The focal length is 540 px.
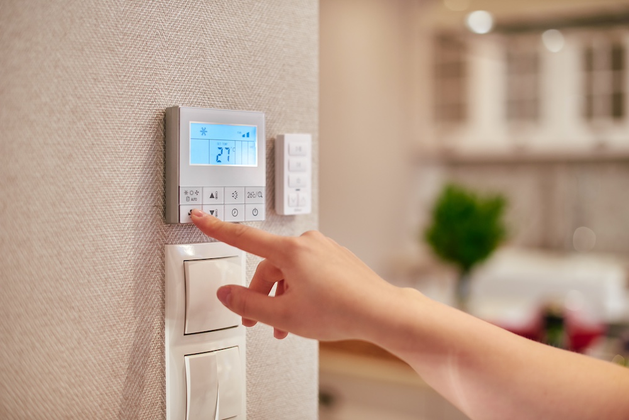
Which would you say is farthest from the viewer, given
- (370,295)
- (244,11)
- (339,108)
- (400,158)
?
(400,158)

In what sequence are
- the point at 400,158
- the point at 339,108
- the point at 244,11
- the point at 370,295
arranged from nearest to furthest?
the point at 370,295
the point at 244,11
the point at 339,108
the point at 400,158

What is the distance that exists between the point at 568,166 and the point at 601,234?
0.51 meters

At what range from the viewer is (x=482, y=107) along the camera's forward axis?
3.71 metres

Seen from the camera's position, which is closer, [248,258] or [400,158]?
[248,258]

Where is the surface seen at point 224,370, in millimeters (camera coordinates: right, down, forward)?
(-100, 177, 598)

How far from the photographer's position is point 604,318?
2928 millimetres

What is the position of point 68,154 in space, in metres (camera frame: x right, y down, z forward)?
(-0.23, -0.05, 0.50)

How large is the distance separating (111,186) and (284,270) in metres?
0.19

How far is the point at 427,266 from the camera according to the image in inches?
150

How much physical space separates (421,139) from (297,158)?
346 cm

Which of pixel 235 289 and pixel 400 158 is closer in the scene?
pixel 235 289

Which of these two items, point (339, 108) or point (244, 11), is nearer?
point (244, 11)

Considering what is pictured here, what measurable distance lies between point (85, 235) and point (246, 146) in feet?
0.63

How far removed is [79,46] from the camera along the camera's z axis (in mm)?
504

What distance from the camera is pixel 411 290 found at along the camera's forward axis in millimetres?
516

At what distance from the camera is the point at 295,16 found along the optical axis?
2.26 ft

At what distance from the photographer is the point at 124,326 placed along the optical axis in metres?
0.54

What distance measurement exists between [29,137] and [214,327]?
27 centimetres

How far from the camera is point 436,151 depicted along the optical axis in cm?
394

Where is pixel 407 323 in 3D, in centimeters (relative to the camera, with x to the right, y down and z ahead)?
(8, 10, 48)

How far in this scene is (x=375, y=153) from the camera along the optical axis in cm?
364

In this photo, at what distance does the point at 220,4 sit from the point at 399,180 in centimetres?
340
